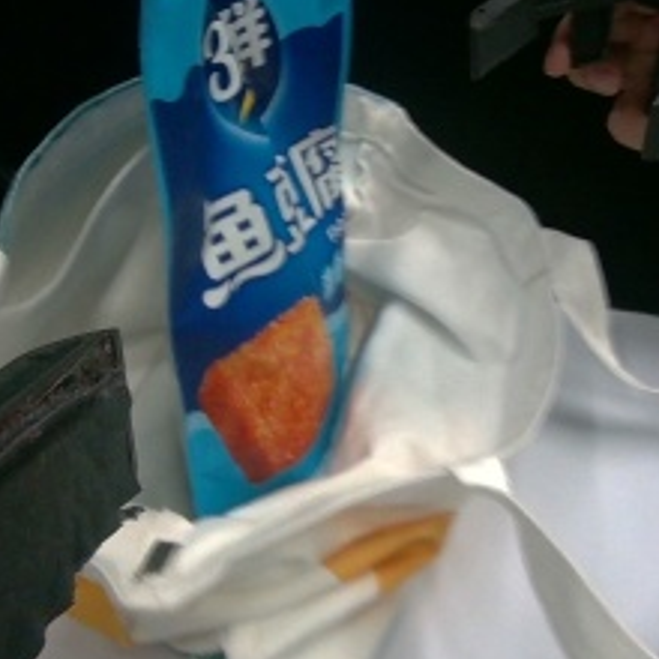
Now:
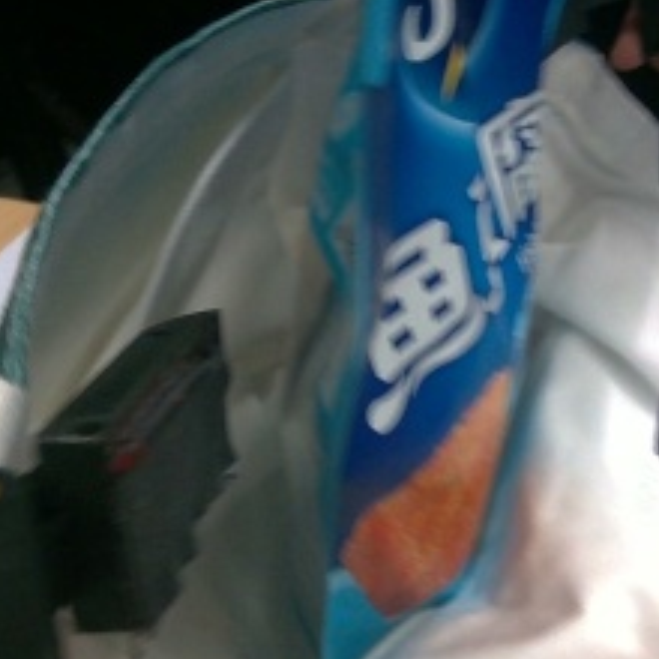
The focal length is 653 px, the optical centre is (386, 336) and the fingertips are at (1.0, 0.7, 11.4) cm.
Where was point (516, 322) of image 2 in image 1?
[325, 270]
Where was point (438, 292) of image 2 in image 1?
[249, 232]
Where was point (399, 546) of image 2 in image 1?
[243, 406]
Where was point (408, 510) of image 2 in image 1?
[245, 378]
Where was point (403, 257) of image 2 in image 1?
[221, 209]
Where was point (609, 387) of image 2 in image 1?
[420, 334]
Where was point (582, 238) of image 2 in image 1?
[402, 235]
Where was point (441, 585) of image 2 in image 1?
[291, 462]
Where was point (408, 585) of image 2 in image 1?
[260, 448]
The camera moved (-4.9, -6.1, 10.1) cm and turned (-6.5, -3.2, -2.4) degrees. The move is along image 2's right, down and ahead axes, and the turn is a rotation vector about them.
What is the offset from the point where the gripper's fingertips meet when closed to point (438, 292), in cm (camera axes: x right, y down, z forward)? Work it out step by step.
In image 1: (249, 232)
Lens distortion: small
Corrected for the turn = (249, 232) rotated by (6.5, 3.2, 2.4) degrees = (290, 151)
Disparity in x = 290 − 438 = -148 px
Pixels from centre = 290 − 386 = -96 px
Depth = (focal length × move right − pixels from centre × move ahead) / disparity = (653 × (-4.9) − (-96) × 10.1) / (-148) = (-3199.7 − (-969.6)) / (-148) = -2230.1 / (-148) = 15.1 cm
Right of the camera = (x − centre x) × depth / focal length = (438 − 386) × 15.1 / 653 = 1.2 cm
Down from the camera = (y − centre y) × depth / focal length = (292 − 336) × 15.1 / 653 = -1.0 cm
Offset = (right, down, depth) − fingertips = (1.2, -1.0, 15.1) − (1.0, 0.7, 11.4) = (0.2, -1.7, 3.7) cm
Would closing now pinch that exact spot? no
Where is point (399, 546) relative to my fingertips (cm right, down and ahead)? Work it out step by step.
In image 1: (243, 406)
Lens distortion: small
Corrected for the turn = (243, 406) rotated by (6.5, 3.2, 2.4) degrees = (280, 326)
Disparity in y = 326 − 546 = -220 px
Pixels from centre = 326 − 336 = -10 px
Depth = (focal length × move down − pixels from centre × move ahead) / disparity = (653 × (-6.1) − (-10) × 10.1) / (-220) = (-3983.3 − (-101)) / (-220) = -3882.3 / (-220) = 17.6 cm
Right of the camera = (x − centre x) × depth / focal length = (399 − 386) × 17.6 / 653 = 0.4 cm
Down from the camera = (y − centre y) × depth / focal length = (546 − 336) × 17.6 / 653 = 5.7 cm
Offset = (right, down, depth) − fingertips = (0.4, 5.7, 17.6) − (1.0, 0.7, 11.4) = (-0.6, 5.0, 6.2) cm
Would closing now pinch that exact spot? no
